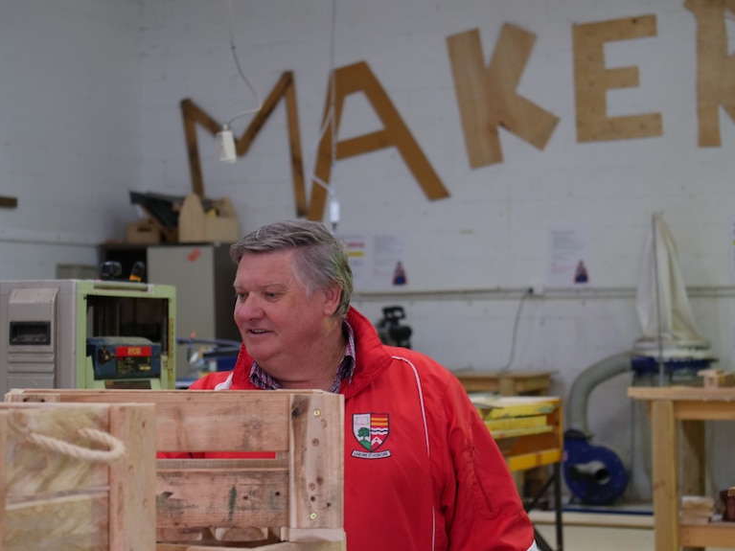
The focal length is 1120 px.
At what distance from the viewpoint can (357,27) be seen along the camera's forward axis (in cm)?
847

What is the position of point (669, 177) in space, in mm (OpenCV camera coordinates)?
(2064, -668, 7692)

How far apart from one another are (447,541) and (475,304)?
562 cm

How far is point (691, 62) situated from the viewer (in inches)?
301

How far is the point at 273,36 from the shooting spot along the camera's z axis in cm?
870

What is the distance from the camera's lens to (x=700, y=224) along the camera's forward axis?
25.0ft

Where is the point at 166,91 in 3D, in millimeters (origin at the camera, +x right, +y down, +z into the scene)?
(-1625, -1486, 9024)

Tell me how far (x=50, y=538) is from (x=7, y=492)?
0.34 ft

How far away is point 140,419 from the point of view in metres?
1.68

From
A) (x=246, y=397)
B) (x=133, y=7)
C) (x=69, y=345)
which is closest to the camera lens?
(x=246, y=397)

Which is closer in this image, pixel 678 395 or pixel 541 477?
pixel 678 395

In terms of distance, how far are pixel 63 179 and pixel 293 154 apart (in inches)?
67.9

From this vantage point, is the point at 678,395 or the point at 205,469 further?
the point at 678,395

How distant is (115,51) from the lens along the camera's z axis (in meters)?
8.82

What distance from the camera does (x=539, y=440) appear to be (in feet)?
17.0

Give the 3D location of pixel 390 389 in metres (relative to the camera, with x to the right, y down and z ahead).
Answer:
(0.05, 0.26, 2.55)

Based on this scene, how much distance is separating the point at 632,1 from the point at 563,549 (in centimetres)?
390

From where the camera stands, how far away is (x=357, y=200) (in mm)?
8445

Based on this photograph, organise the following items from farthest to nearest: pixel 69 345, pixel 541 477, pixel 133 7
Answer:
1. pixel 133 7
2. pixel 541 477
3. pixel 69 345

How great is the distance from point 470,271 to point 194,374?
9.57ft

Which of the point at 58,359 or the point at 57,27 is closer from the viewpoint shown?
the point at 58,359

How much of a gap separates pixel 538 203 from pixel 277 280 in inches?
220

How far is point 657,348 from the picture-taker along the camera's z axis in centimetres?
714
